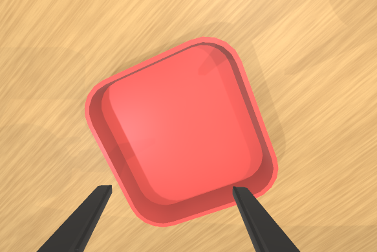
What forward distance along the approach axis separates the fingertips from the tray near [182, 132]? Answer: 11.4 centimeters.
